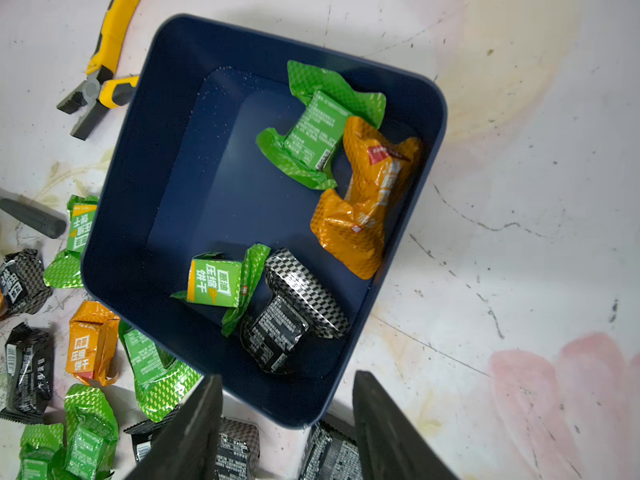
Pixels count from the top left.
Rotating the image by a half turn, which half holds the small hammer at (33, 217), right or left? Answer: right
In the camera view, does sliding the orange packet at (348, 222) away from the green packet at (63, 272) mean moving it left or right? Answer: right
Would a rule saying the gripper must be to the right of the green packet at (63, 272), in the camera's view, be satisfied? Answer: yes
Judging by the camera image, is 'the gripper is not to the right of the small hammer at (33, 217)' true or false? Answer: false
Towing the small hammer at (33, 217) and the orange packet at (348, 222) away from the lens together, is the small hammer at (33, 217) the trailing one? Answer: no
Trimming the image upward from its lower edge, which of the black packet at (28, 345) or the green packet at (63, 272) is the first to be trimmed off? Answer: the black packet
